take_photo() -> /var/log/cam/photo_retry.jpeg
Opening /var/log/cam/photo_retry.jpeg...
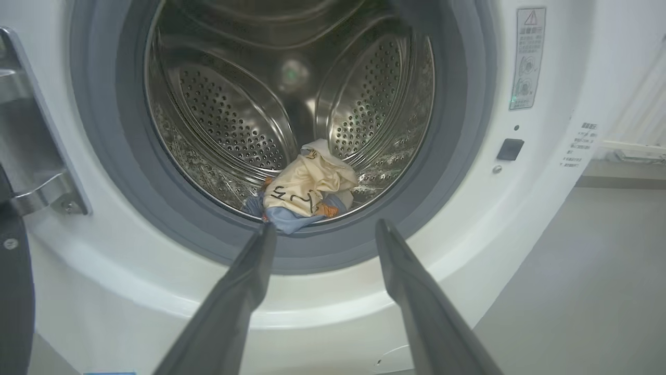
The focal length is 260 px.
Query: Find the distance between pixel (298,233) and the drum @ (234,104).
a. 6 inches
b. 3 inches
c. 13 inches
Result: c
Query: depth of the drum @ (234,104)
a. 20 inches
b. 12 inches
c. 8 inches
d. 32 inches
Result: a
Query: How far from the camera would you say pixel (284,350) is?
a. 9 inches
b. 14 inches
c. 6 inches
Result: b
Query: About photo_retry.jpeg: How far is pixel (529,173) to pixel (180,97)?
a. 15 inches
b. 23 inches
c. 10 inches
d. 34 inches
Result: b
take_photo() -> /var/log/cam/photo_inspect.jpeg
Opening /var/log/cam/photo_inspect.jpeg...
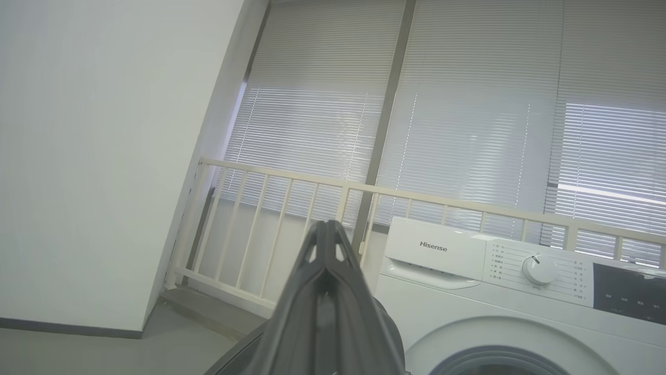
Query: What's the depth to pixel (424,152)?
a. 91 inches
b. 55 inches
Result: b
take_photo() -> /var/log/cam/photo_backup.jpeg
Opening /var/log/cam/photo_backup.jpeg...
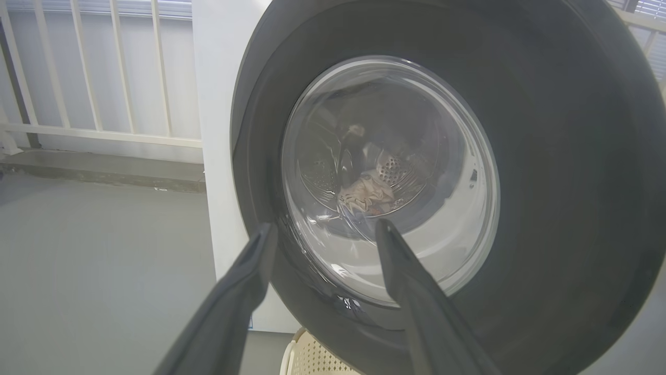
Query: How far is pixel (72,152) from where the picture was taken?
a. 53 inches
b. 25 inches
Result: a
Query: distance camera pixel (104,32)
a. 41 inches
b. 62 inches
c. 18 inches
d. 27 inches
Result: a
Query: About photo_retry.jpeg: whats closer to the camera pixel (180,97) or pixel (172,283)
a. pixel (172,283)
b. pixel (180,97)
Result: a
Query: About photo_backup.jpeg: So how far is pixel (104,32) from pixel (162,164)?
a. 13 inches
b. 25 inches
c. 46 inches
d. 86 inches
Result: b
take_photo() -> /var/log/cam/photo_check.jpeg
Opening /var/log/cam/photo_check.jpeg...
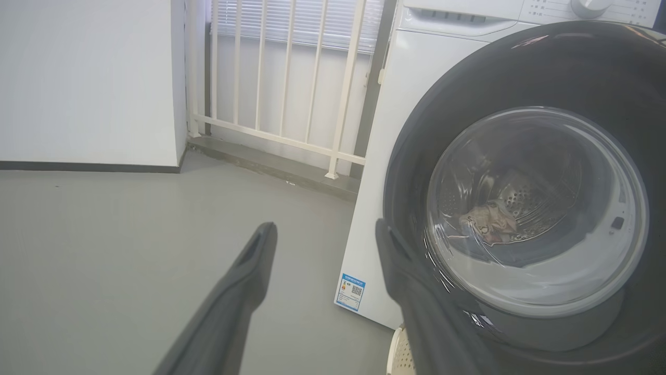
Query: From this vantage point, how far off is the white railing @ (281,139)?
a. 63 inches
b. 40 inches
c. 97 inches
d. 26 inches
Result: a
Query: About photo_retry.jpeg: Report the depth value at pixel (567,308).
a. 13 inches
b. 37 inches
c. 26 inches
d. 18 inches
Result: c
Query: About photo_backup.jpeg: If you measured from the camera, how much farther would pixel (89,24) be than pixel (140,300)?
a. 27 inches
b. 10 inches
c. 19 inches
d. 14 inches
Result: d
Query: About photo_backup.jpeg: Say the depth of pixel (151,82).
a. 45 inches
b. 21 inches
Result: a
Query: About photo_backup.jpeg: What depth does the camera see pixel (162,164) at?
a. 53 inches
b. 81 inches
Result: a
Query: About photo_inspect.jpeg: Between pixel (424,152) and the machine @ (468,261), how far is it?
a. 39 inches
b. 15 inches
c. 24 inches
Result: a
